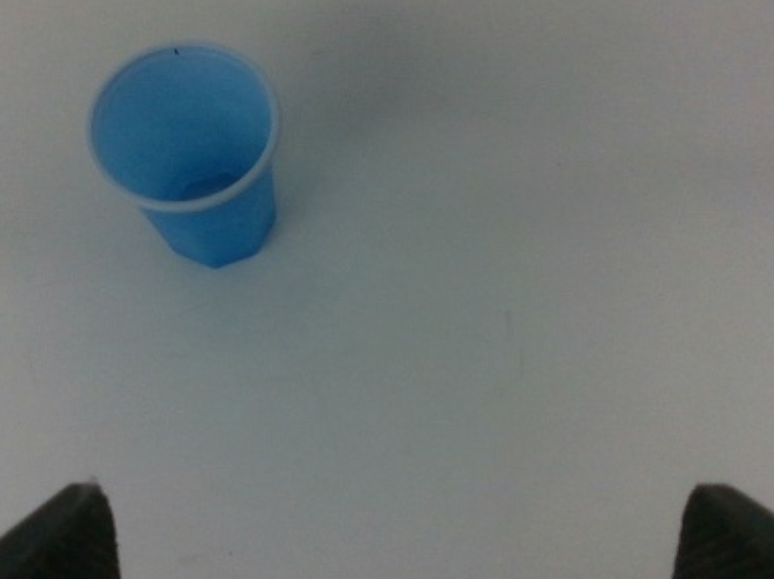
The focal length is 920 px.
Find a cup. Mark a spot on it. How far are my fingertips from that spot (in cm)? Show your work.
Where the fingertips would meet: at (388, 563), depth: about 11.9 cm
Cup: at (187, 149), depth: about 40.3 cm
Ahead = object depth - fingertip depth = 40.3 - 11.9 = 28.4 cm
Right of the fingertips: about -7.0 cm
Down from the fingertips: about -10.5 cm
Total distance = sqrt(ahead^2 + right^2 + down^2) = sqrt(28.4^2 + (-7.0)^2 + (-10.5)^2) = 31.1 cm
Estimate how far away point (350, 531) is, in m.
0.36
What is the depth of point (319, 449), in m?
0.37
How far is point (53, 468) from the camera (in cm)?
37.2
